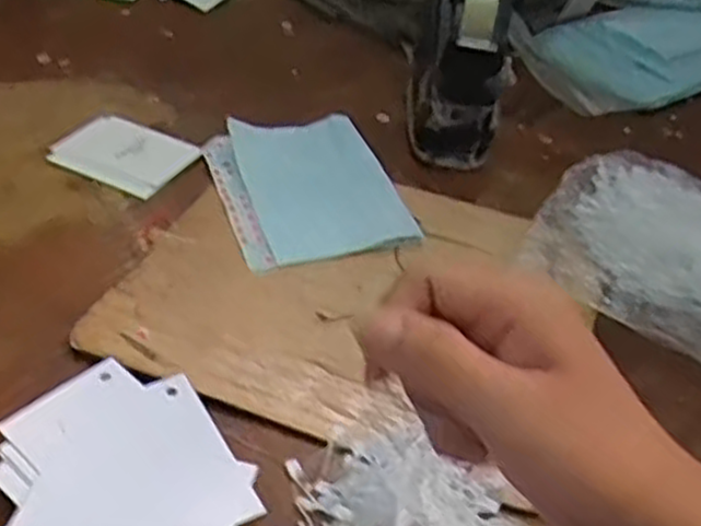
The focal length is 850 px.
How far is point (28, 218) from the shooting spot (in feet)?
1.925

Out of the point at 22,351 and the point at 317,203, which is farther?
the point at 317,203

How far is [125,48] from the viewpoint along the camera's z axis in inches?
30.62

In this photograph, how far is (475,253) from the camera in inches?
22.45

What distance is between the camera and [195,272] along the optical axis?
549 millimetres

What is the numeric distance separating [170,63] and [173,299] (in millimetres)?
320

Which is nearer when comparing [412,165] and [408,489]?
[408,489]

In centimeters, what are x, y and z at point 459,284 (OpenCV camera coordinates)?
(3.5, 0.7, 27.5)

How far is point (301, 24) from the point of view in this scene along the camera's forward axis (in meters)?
0.844

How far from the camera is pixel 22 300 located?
52.4cm

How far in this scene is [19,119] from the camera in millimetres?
675

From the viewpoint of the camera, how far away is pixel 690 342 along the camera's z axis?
20.23 inches

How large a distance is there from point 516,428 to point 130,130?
0.487 meters

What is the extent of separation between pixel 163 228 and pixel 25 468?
8.44 inches

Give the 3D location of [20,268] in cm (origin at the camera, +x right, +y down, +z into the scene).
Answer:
(-21.3, 0.4, 55.0)

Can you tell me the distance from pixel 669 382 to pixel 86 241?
15.02 inches

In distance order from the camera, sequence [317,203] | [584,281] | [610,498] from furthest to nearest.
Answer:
[317,203], [584,281], [610,498]

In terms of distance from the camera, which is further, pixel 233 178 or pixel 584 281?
pixel 233 178

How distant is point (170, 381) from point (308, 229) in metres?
0.172

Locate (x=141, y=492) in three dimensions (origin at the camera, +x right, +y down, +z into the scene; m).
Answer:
(-0.101, 0.112, 0.409)

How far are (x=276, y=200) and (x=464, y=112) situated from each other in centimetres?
15.8

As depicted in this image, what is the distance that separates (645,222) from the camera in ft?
1.941

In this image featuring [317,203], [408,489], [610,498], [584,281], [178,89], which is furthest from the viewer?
[178,89]
